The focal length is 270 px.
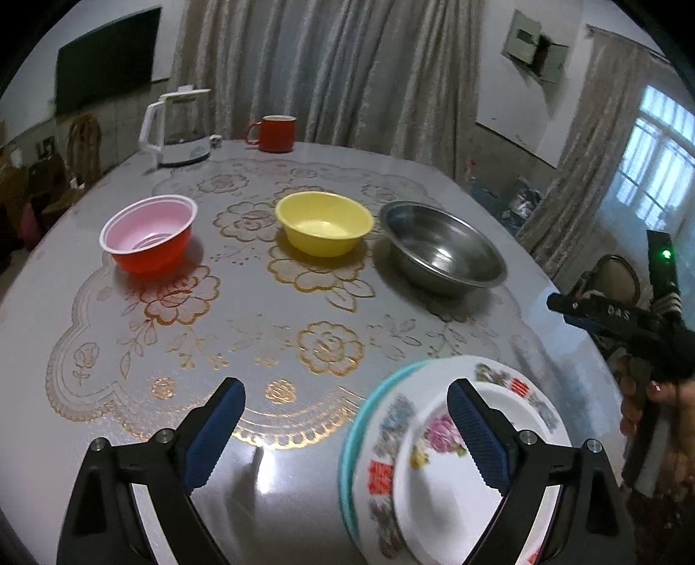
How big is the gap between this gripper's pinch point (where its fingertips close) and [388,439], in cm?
5.6

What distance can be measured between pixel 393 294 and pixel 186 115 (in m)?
0.56

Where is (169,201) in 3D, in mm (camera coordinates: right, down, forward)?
(-208, -120, 248)

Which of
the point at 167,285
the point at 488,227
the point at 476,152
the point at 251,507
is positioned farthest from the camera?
the point at 476,152

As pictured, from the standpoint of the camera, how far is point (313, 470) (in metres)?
0.15

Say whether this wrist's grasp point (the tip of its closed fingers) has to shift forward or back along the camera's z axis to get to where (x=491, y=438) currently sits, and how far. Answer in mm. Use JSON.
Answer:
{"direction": "back", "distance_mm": 57}

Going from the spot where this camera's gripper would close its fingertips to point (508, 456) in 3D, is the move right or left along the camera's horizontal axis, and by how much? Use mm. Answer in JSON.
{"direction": "right", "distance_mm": 52}

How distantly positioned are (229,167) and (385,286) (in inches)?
16.18

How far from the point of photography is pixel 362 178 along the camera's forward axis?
0.53m

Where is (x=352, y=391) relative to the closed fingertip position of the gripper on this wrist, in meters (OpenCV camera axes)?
(0.005, 0.033, 0.070)

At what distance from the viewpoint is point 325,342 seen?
22.7cm

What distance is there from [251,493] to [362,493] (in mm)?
73

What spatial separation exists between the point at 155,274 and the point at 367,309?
9.12 inches

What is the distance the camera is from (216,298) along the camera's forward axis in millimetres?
232

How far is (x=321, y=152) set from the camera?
2.017ft

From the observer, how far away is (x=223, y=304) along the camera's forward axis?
23.0cm

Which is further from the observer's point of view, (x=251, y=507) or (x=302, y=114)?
(x=302, y=114)

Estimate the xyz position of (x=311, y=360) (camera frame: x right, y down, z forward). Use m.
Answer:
(-0.028, 0.046, 0.212)

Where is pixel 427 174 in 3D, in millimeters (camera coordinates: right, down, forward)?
(242, -382, 695)

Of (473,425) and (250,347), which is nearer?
(473,425)

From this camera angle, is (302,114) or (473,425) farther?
(302,114)

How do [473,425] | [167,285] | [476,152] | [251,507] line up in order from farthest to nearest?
[476,152]
[167,285]
[251,507]
[473,425]

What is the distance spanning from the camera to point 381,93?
134.5 centimetres

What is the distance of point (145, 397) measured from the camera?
0.494 ft

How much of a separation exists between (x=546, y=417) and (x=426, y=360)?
0.13 metres

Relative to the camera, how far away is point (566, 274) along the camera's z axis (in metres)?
1.72

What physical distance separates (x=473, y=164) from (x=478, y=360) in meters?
2.13
